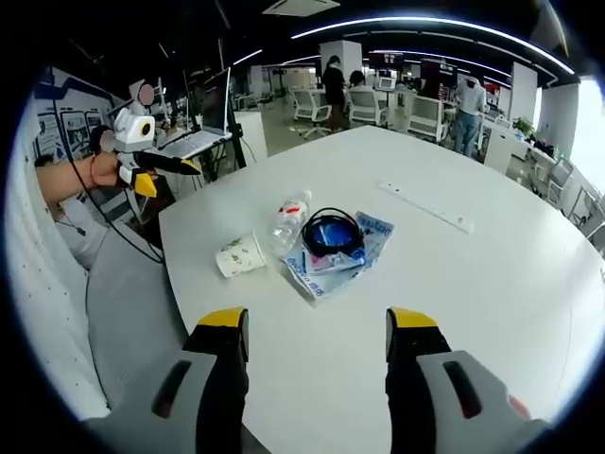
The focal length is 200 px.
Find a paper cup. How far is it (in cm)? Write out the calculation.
Position in the image: (239, 253)
Opposite edges: (232, 240), (245, 272)
Size in the image = sqrt((245 - 232)**2 + (272 - 240)**2) = 35 px
Actual size ~ 6.0 cm
Depth = focal length * actual size / size in the image = 200 * 6.0 / 35 = 34.3 cm
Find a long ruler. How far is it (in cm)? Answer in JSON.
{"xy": [425, 205], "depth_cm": 46.6}
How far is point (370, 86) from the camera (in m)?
2.270
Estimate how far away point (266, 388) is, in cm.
19.3
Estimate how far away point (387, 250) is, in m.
0.369
